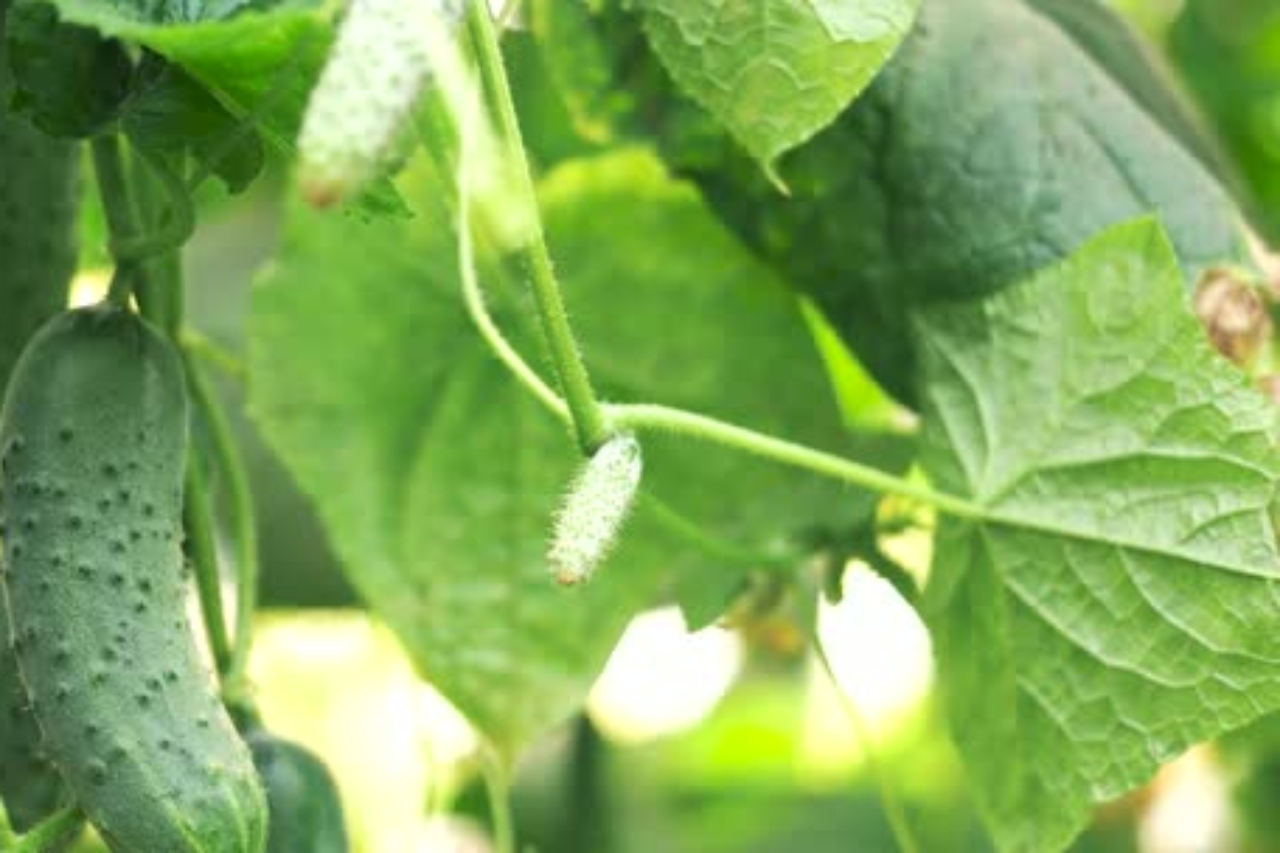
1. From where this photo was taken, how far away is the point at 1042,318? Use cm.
71.2
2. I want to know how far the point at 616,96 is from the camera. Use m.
0.771
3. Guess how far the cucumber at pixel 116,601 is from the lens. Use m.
0.602
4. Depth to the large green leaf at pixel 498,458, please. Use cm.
81.1
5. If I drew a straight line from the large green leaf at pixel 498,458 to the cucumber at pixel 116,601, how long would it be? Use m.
0.221
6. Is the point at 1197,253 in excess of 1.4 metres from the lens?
No
